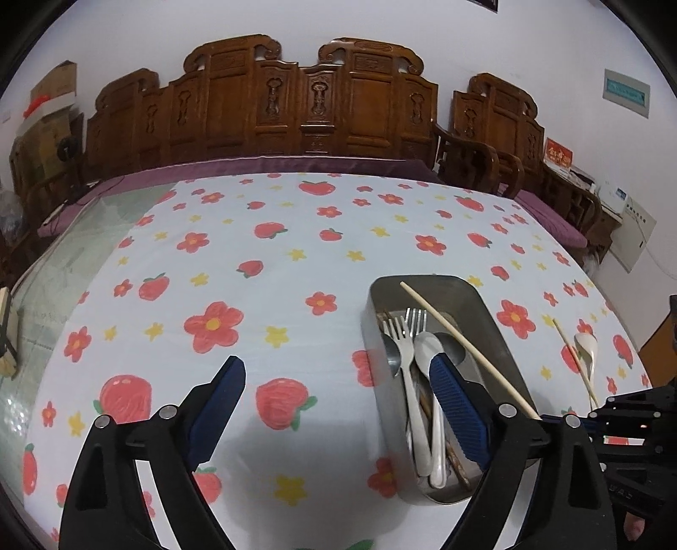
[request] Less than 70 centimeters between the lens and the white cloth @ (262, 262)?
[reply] Yep
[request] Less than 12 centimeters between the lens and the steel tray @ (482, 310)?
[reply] Nope
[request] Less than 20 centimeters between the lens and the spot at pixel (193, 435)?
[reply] Yep
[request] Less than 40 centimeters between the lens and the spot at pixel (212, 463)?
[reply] Yep
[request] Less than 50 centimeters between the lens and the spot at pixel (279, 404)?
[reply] Yep
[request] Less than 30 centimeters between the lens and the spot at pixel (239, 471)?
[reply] Yep
